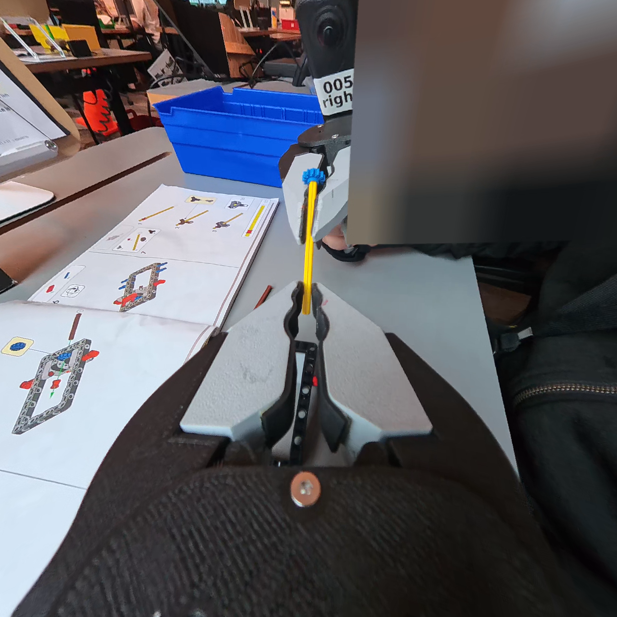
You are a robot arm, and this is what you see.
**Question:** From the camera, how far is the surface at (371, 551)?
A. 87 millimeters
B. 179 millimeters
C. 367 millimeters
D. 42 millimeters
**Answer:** D.

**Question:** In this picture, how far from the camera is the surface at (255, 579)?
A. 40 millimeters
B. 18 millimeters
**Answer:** A.

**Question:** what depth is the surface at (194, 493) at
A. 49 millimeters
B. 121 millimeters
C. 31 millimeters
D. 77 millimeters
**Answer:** A.

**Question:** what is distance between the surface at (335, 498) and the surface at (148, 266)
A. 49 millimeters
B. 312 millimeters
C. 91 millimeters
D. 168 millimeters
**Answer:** B.

